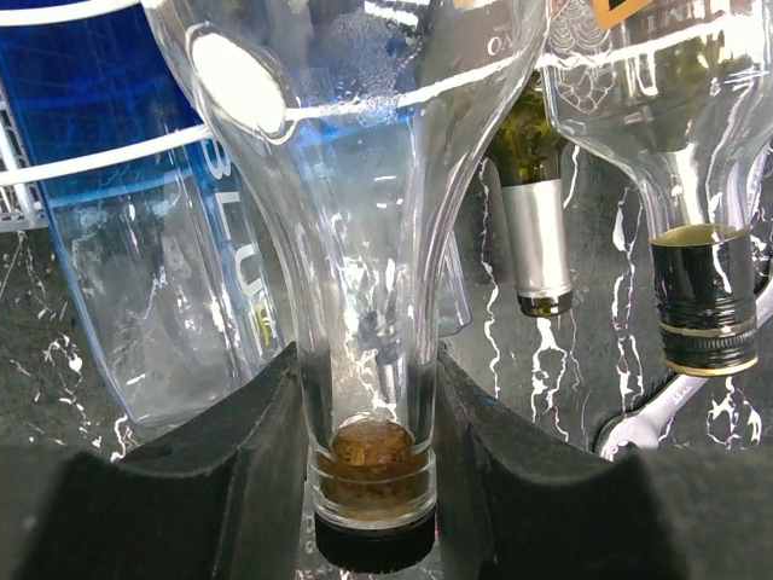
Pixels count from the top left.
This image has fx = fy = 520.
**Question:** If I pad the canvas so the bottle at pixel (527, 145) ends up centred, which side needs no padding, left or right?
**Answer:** left

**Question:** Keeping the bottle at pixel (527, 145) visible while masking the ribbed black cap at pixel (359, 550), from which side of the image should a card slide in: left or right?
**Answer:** left

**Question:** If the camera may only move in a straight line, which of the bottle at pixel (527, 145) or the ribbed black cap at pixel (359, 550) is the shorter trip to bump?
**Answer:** the ribbed black cap

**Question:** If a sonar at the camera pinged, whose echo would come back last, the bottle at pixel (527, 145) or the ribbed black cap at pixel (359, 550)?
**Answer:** the bottle

